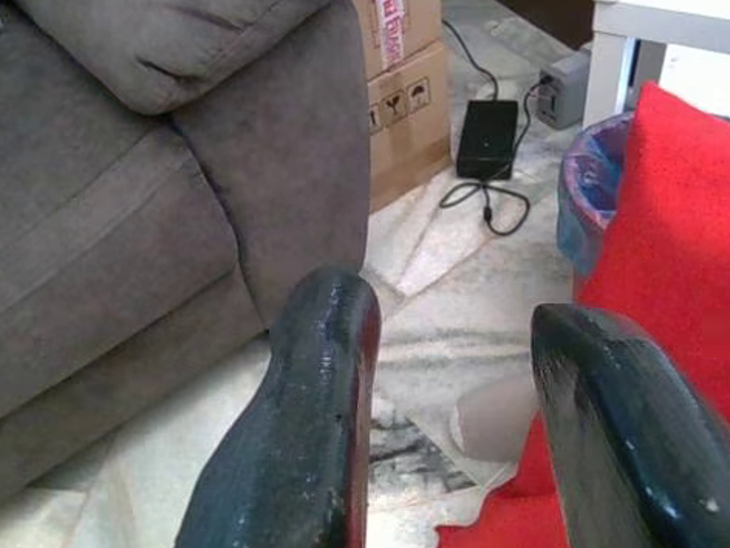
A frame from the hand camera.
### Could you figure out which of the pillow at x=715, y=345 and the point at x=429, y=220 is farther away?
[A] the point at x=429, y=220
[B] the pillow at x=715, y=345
A

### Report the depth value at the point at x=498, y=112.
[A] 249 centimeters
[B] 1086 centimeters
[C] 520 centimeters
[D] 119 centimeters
D

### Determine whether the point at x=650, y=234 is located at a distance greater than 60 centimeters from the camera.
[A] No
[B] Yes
A

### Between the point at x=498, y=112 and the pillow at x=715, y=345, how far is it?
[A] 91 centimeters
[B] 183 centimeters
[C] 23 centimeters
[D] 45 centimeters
A

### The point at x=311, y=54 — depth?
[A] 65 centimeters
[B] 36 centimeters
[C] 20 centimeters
A

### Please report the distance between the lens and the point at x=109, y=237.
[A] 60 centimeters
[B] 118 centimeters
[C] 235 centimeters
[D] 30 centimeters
A

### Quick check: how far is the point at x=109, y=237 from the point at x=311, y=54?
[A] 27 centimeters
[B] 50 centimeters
A

